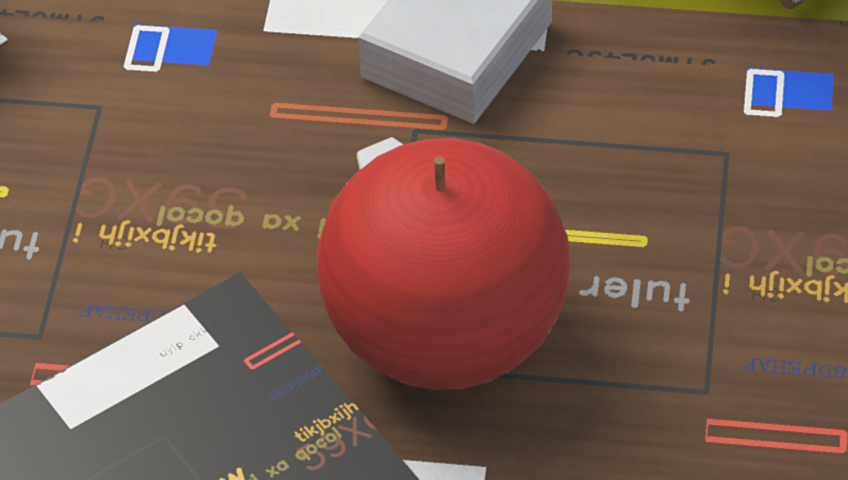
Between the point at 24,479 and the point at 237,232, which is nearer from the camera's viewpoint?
the point at 24,479

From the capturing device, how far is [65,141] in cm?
82.9

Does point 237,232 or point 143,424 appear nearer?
point 143,424

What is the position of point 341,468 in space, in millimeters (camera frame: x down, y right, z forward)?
(54, -20, 723)

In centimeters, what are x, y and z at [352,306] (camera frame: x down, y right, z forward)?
(1.6, -1.7, 74.0)

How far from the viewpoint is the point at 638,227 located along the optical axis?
2.634 ft

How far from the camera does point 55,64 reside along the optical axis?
84.7 centimetres

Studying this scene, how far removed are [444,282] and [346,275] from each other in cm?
2.6

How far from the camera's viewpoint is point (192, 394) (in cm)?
73.9

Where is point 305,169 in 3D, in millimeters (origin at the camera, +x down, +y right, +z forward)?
(-19, -32, 819)

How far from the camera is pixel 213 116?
83.3 cm

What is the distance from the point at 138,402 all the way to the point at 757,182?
0.183 m

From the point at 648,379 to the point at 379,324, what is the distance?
0.253ft

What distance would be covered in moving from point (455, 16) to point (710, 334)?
0.118 m

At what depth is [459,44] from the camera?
2.696 ft

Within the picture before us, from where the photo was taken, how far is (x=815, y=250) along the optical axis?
2.611ft

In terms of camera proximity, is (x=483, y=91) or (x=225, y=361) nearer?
(x=225, y=361)

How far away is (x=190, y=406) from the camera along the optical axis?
28.99 inches

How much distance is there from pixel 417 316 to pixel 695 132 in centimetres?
12.8

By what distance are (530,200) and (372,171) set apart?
4.0 cm

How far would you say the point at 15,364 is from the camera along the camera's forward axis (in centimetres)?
78.0
